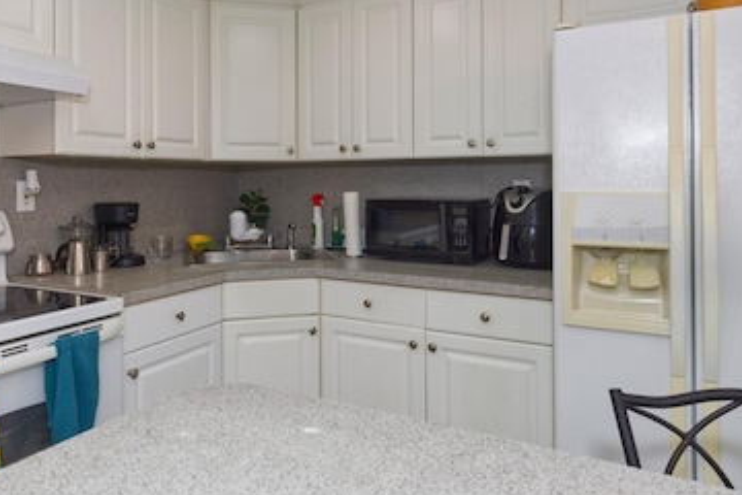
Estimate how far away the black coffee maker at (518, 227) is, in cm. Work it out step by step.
Edge pixels: (521, 183), (521, 268)
Physical size ≈ 33.2 cm
Size in the image = 268 - 183 = 85 px
Focal length ≈ 590 px
Distance = focal length · physical size / size in the image = 590 · 33.2 / 85 = 230.4 cm
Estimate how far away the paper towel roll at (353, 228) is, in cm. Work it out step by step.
Edge pixels: (352, 190), (354, 257)
Physical size ≈ 30.7 cm
Size in the image = √((354 - 352)² + (257 - 190)²) = 67 px
Distance = focal length · physical size / size in the image = 590 · 30.7 / 67 = 270.3 cm
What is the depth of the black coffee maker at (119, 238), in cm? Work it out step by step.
Edge pixels: (118, 201), (118, 267)
Physical size ≈ 27.7 cm
Size in the image = 267 - 201 = 66 px
Distance = focal length · physical size / size in the image = 590 · 27.7 / 66 = 247.6 cm
